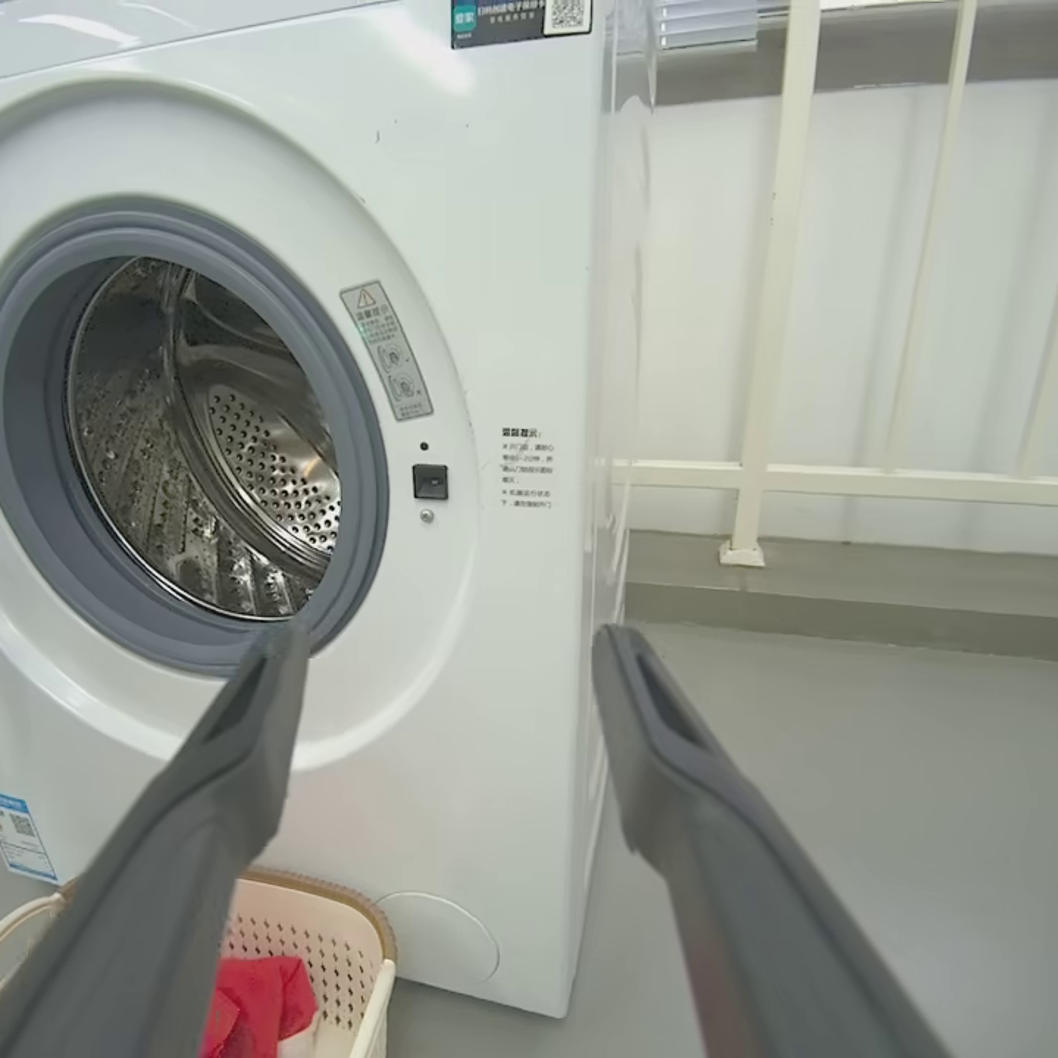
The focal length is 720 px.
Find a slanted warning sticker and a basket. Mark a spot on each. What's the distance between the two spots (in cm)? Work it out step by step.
Slanted warning sticker: at (365, 299), depth ~ 42.1 cm
Basket: at (300, 916), depth ~ 59.4 cm
Difference in the image plane ~ 44.6 cm
Depth difference = 59.4 - 42.1 = 17.3 cm
Distance = sqrt(difference in the image plane**2 + depth difference**2) = sqrt(44.6**2 + 17.3**2) = 47.8 cm
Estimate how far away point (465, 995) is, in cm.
63.4
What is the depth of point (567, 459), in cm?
40.3
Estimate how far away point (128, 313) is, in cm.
77.3
